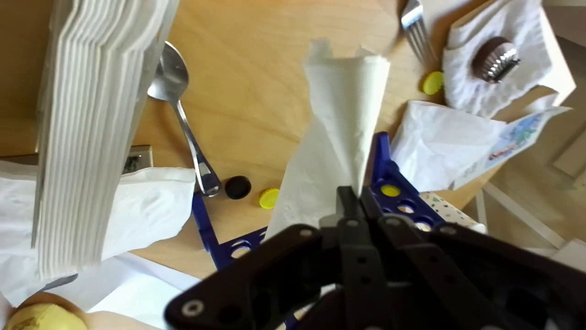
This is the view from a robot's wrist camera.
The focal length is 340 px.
### Where along the depth axis is the spot at pixel [523, 71], counting from the camera? No need to be exact.
~47 centimetres.

### What distance is the spot at pixel [408, 36] from the camera at? No need to be exact.
~39 centimetres.

### what depth is the spot at pixel [46, 177] at
No need to be exact.
~18 centimetres.

### Report the depth value at the spot at pixel [505, 307]. No need to be exact.
~10 centimetres.

### Looking at this photo, what's the depth of the spot at pixel [502, 55]? No need to be exact.
~43 centimetres.

### Estimate the distance from the camera to the spot at pixel [101, 157]. No need to be exact.
~19 centimetres.

### Not the pixel distance, the real one: how far is the spot at pixel [445, 299] from the spot at pixel [101, 157]? No need to be exact.
~19 centimetres.

### If I'm looking through this camera, how far away is the spot at pixel [445, 299]? No need to be exact.
~8 centimetres.

